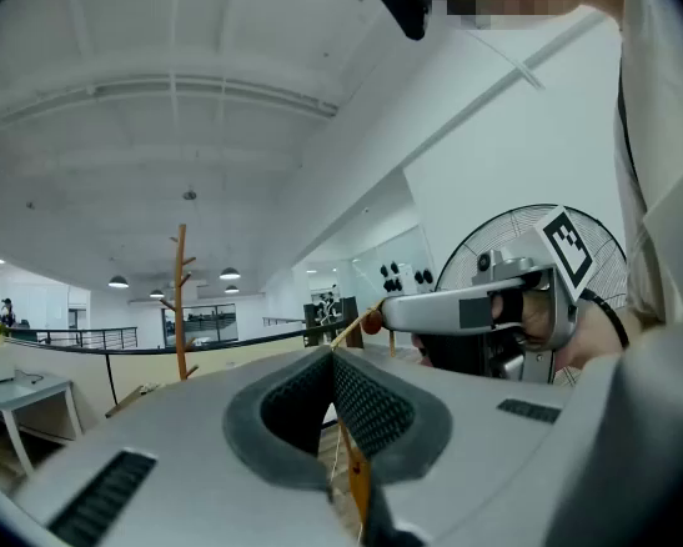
I want to know how far the spot at (358, 189) is from the camera.

1.73 meters

hey which is further back, the spot at (294, 304) or the spot at (360, 201)

the spot at (294, 304)

From where this photo was taken, how far away is the spot at (246, 207)?

3.81 meters

distance camera the spot at (171, 195)

2.65 meters

